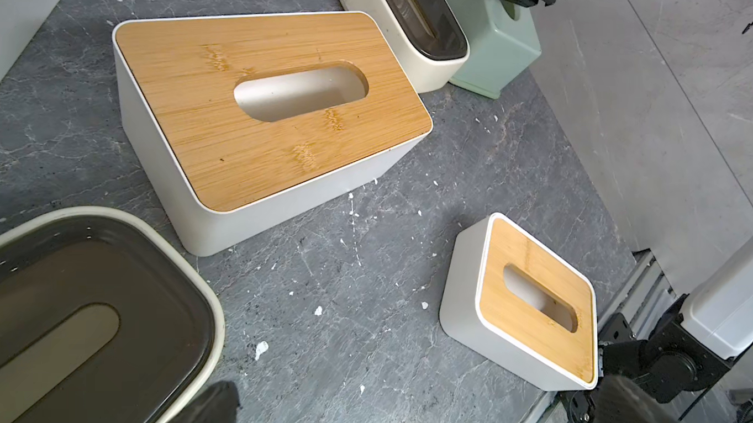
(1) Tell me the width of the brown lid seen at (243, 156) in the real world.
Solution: 12.7 cm wide.
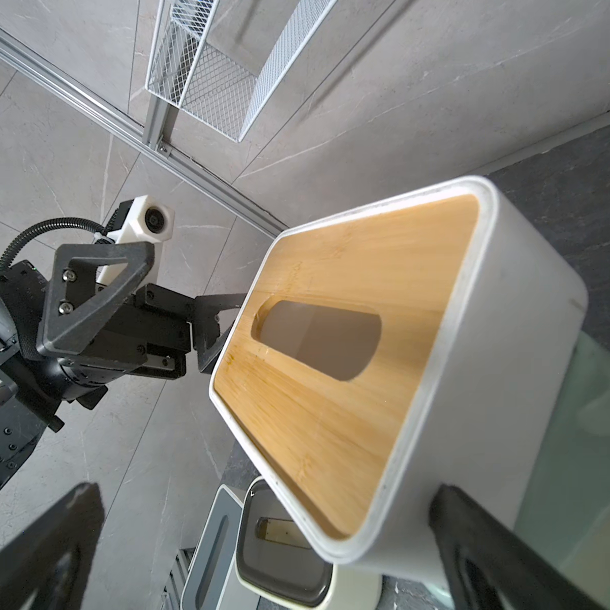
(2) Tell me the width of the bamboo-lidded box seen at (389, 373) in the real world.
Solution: 11.6 cm wide.
